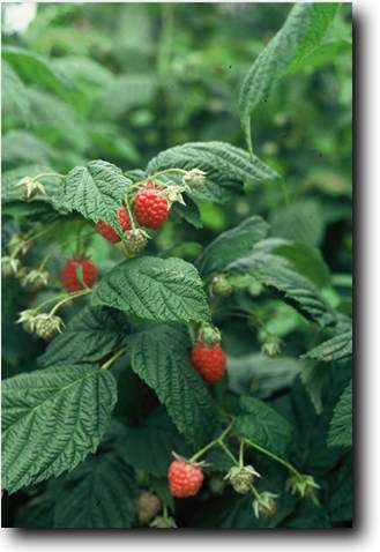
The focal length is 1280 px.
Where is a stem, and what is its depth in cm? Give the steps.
Location: (274, 457)
Edges: (244, 438), (302, 476)
Apparent size = √((302 - 244)² + (476 - 438)²) = 69 px
Physical size ≈ 3.4 cm
Distance from the camera = focal length × physical size / apparent size = 1280 × 3.4 / 69 = 63.1 cm
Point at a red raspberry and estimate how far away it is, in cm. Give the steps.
Location: (150, 207)
Edges: (147, 184), (154, 228)
Apparent size = √((154 - 147)² + (228 - 184)²) = 45 px
Physical size ≈ 2.0 cm
Distance from the camera = focal length × physical size / apparent size = 1280 × 2.0 / 45 = 56.9 cm
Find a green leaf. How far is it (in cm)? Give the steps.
Location: (214, 164)
Edges: (151, 159), (276, 173)
Apparent size = √((276 - 151)² + (173 - 159)²) = 126 px
Physical size ≈ 6.2 cm
Distance from the camera = focal length × physical size / apparent size = 1280 × 6.2 / 126 = 63.0 cm
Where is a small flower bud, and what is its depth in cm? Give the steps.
Location: (241, 478)
Edges: (231, 484), (255, 470)
Apparent size = √((255 - 231)² + (484 - 470)²) = 28 px
Physical size ≈ 1.3 cm
Distance from the camera = focal length × physical size / apparent size = 1280 × 1.3 / 28 = 59.4 cm
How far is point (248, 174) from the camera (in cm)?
63.2
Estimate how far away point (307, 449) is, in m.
0.677
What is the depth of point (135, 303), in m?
0.584
